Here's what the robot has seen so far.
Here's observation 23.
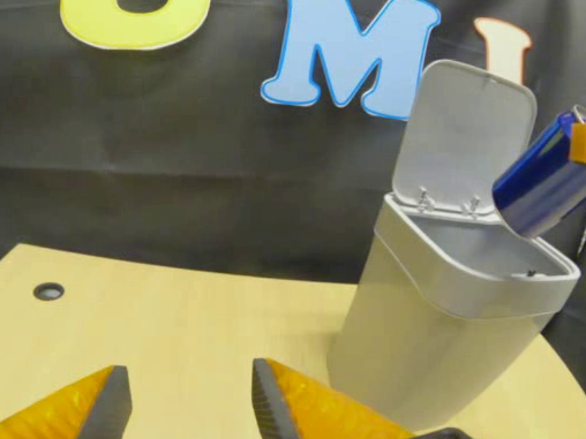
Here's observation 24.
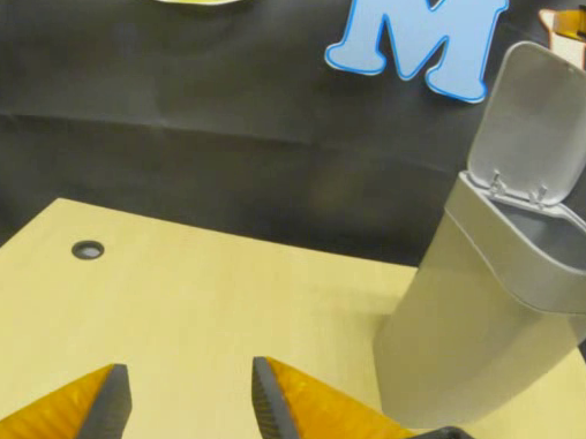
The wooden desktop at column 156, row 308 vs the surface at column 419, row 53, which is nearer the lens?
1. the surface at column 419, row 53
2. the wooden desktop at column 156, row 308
2
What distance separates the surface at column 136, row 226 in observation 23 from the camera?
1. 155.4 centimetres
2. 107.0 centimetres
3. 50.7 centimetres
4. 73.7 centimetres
4
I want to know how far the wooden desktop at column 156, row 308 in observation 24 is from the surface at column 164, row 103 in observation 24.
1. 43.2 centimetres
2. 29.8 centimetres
1
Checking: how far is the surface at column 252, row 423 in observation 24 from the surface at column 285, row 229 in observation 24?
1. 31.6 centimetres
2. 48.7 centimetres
2
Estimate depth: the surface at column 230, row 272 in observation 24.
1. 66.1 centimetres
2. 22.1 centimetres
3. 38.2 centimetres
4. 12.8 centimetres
1
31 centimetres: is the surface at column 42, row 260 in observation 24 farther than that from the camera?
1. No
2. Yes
2
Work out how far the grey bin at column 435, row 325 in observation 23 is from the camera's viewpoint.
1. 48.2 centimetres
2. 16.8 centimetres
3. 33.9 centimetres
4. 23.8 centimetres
3
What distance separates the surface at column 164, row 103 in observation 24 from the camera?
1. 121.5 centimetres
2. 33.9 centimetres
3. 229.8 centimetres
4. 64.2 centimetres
4
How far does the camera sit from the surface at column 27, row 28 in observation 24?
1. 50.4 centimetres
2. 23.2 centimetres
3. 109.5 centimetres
1
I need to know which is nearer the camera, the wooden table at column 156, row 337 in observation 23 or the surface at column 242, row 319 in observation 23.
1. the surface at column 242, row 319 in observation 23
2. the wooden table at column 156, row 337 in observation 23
2
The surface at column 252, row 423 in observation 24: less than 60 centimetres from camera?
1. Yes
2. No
1
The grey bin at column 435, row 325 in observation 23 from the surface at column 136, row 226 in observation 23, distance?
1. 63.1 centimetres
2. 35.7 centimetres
1
